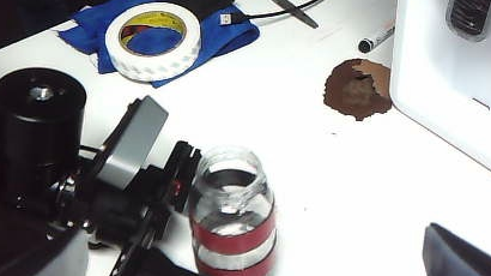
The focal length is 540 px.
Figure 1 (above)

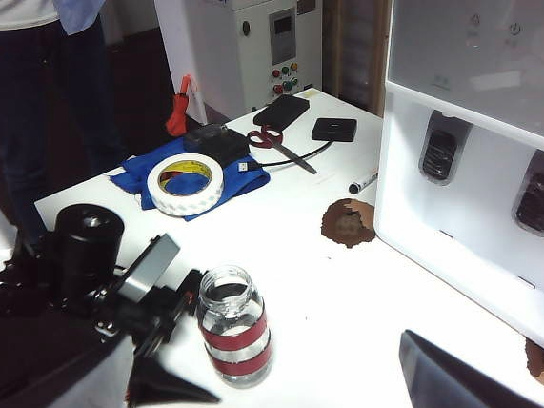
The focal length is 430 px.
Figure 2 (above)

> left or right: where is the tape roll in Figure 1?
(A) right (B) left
B
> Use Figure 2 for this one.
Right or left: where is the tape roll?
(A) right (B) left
B
